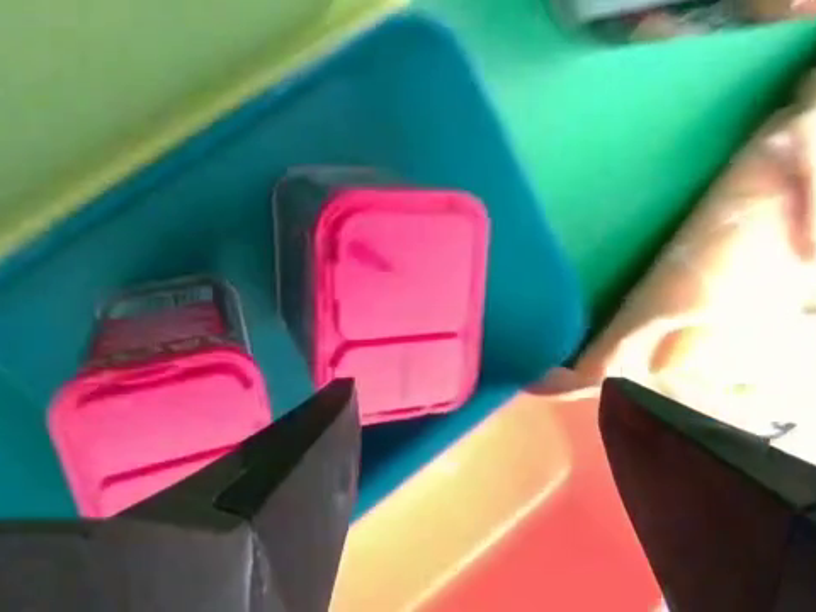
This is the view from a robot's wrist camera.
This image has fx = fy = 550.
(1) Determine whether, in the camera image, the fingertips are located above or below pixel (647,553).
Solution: The fingertips appear above pixel (647,553) in the camera image.
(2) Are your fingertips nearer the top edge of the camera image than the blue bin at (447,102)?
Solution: No.
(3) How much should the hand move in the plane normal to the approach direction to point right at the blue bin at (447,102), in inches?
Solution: The gripper should go 0.3 in left and 2.2 in up.
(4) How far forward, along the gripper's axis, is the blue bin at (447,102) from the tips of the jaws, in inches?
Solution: Something like 3.6 in.
